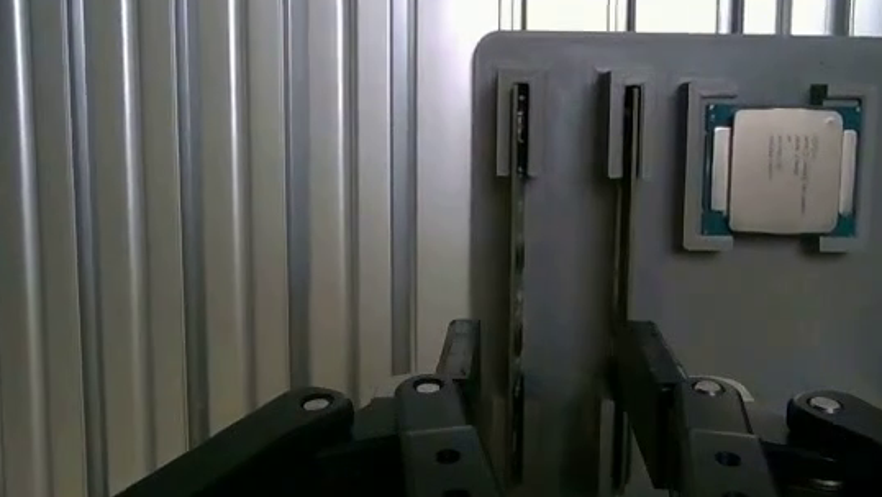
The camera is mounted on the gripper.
- How wide is the silver processor chip where the fingers would close on it in m?
- 0.037 metres.
- Can you measure the silver processor chip at (787, 150) to the grey holder plate at (769, 314) in m?
- 0.062 metres.
- What distance separates the grey holder plate from the camera in m?
- 0.235 metres.
- Tell me how far into the scene the silver processor chip sits, measured from the camera. Report lengths in m.
- 0.217 metres.
